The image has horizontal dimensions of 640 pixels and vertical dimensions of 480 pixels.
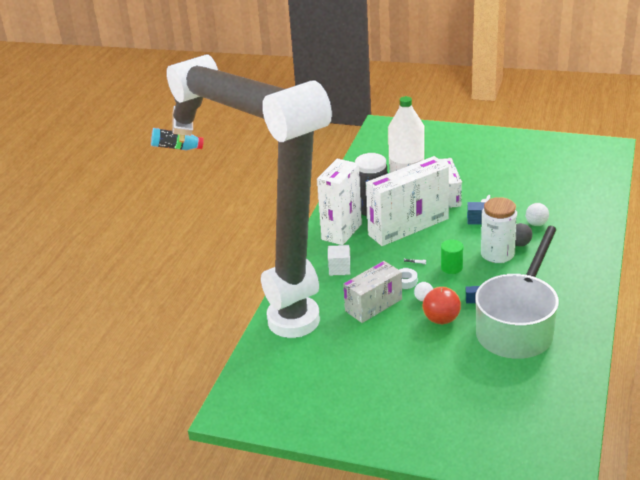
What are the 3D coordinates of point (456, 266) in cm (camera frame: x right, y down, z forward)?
(31.9, 6.2, 229.2)

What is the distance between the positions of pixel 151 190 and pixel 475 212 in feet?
7.211

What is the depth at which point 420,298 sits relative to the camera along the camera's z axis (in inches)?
86.95

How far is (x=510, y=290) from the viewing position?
215.5cm

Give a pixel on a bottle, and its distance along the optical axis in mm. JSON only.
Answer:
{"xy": [172, 140], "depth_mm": 2424}

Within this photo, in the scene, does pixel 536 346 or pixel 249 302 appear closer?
pixel 536 346

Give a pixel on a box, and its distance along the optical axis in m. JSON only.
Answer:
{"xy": [373, 291], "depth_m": 2.157}

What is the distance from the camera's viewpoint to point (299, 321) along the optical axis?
2.143 meters

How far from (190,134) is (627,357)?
1722 mm

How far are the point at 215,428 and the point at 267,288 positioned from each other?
34.0 cm

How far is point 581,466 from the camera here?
5.916ft

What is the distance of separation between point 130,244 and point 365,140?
4.857 ft

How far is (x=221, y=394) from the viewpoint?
202.0cm

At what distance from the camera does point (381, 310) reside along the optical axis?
7.236 ft

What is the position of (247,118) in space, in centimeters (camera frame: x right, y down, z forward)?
(-35.7, -59.9, 483.0)

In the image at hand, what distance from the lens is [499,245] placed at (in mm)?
2293

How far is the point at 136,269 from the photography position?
12.608 feet

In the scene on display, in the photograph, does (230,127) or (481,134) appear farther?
(230,127)

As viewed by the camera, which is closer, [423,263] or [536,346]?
[536,346]
